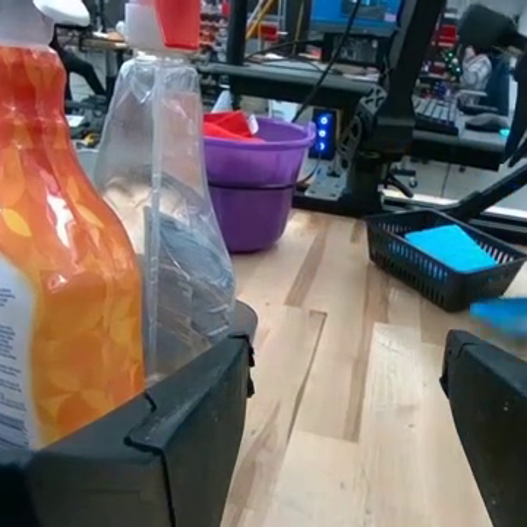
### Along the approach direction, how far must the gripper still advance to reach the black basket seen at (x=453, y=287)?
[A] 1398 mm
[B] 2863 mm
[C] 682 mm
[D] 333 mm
D

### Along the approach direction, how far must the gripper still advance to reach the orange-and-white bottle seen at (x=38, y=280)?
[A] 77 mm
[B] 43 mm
A

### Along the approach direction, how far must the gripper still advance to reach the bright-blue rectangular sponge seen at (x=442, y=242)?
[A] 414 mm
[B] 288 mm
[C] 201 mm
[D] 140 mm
A

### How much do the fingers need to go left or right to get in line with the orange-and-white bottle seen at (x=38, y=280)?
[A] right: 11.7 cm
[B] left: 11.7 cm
B

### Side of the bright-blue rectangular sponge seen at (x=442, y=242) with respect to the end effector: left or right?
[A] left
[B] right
B

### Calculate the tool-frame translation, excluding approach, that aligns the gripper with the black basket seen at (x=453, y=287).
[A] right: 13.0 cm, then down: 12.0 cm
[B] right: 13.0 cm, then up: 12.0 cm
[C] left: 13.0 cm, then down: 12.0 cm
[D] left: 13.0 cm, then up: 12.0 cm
A

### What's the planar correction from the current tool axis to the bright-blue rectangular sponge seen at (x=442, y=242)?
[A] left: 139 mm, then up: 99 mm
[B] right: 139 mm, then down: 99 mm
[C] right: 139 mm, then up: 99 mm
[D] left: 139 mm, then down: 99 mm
B

